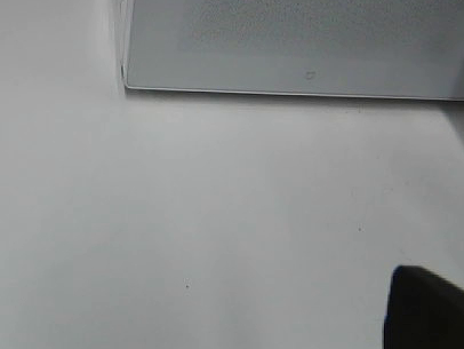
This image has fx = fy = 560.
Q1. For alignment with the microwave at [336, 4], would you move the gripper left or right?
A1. right

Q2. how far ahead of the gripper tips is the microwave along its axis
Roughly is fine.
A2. about 39 cm

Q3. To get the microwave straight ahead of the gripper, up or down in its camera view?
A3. up

